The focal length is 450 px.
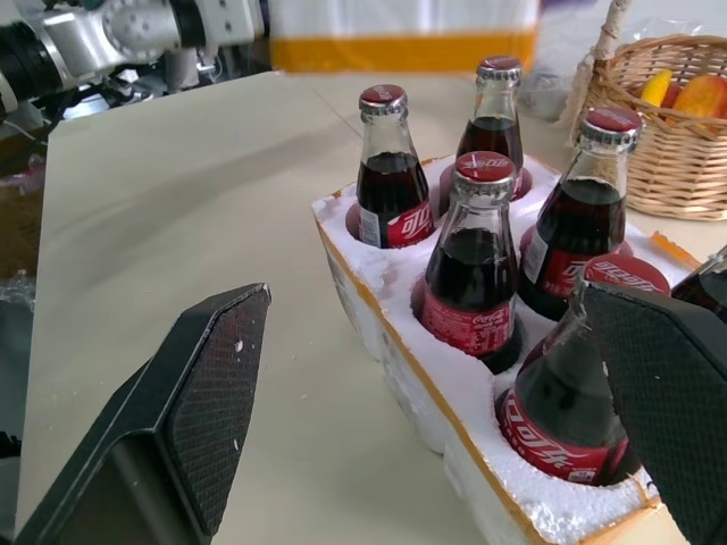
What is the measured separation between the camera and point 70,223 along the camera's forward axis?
1.670 ft

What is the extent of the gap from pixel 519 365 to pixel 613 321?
149 mm

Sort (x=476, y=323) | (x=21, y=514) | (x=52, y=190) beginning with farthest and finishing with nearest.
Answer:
(x=52, y=190), (x=21, y=514), (x=476, y=323)

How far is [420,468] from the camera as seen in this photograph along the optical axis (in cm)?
27.4

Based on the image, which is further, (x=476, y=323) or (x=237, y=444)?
(x=476, y=323)

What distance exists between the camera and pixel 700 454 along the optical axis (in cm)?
6.6

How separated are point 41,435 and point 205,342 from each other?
1.108ft

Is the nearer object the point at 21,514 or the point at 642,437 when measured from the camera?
the point at 642,437

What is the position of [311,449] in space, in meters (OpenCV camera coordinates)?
(-0.030, 0.115, 0.289)

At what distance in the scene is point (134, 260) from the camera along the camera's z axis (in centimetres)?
44.7

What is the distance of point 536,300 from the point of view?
264mm

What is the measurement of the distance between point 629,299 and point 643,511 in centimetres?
11.9

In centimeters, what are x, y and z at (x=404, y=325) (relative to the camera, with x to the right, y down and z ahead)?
(2.4, 2.8, 23.3)

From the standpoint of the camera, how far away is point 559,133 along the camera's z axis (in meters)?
0.528

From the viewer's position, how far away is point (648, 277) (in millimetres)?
138

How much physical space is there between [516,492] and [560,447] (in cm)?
2.4

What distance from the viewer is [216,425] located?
0.071 metres

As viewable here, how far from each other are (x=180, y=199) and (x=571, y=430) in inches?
18.89

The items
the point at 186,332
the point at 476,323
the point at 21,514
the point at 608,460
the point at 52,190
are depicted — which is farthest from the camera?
the point at 52,190

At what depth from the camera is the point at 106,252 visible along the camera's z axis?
18.20 inches

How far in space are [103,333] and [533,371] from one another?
1.157ft

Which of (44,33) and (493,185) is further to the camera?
(44,33)

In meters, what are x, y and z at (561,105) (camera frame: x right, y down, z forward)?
(0.243, -0.198, 0.531)
